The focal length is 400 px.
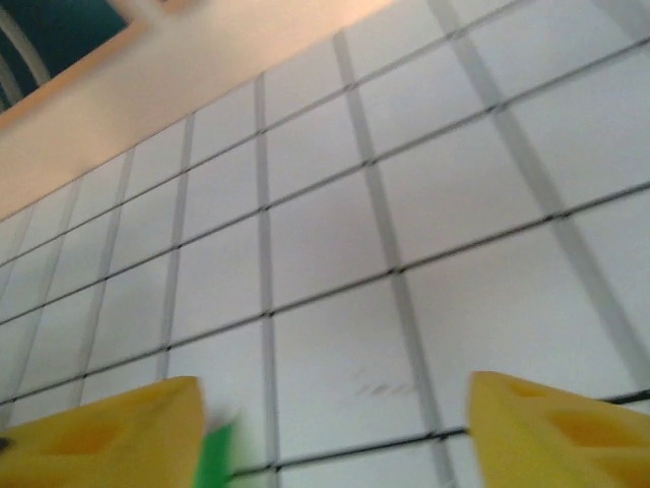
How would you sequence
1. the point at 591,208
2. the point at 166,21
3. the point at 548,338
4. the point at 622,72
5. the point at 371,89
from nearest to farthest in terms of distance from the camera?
the point at 548,338
the point at 591,208
the point at 622,72
the point at 371,89
the point at 166,21

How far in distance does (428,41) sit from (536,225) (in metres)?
0.209

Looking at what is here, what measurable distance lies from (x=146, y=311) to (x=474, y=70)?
1.123 ft

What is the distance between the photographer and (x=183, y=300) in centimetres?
34.2

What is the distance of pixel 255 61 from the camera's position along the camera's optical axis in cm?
44.9

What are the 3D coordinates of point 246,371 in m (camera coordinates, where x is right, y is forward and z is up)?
(-0.055, 0.280, -0.086)

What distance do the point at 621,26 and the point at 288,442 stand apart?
352mm

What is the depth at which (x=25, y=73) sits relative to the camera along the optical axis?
432 millimetres

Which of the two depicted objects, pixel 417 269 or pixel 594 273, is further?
pixel 417 269

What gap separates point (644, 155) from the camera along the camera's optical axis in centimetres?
22.7

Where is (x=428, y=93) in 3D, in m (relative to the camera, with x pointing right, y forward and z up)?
(0.084, 0.324, 0.126)

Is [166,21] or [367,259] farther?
[166,21]

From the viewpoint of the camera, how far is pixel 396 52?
1.197 ft

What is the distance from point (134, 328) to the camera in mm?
355

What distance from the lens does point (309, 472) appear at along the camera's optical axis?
229mm

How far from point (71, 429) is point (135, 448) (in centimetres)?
1.4

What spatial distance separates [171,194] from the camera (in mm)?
426

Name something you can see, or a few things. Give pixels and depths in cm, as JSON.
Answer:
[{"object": "plane", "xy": [215, 458], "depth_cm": 25.8}]
